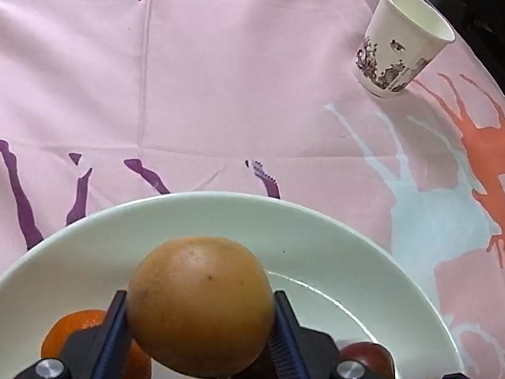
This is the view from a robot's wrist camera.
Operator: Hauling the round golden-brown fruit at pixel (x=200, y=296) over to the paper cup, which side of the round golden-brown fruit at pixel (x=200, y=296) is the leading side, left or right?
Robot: Right.
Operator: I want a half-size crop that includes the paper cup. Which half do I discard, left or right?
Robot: Left.
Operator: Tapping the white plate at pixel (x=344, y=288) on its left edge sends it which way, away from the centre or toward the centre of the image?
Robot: Away from the centre.
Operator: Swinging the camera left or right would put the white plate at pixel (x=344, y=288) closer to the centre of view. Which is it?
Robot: Right.
